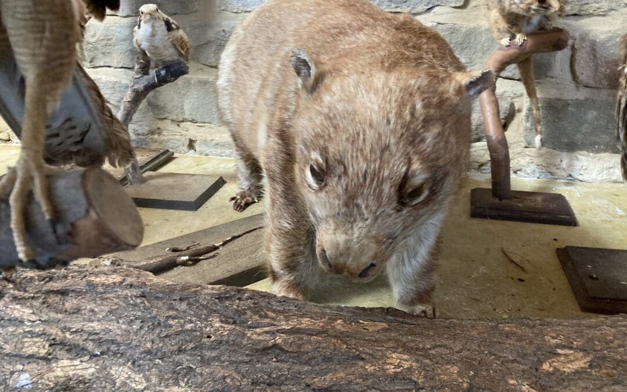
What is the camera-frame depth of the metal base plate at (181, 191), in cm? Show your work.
Edge pixels: (124, 187), (216, 192)
Actual span across the line of sight ≈ 18.2 cm
Span in pixels = sqrt((216 - 124)^2 + (192 - 187)^2) = 92 px
Focal length ≈ 460 px
Distance from the camera = focal length * actual span / span in pixels = 460 * 18.2 / 92 = 91.0 cm
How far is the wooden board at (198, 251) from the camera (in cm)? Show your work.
Edge pixels: (89, 264), (262, 217)
Actual span across the line of sight ≈ 26.0 cm
Span in pixels = sqrt((262 - 89)^2 + (264 - 217)^2) = 179 px
Distance from the camera = focal length * actual span / span in pixels = 460 * 26.0 / 179 = 66.8 cm
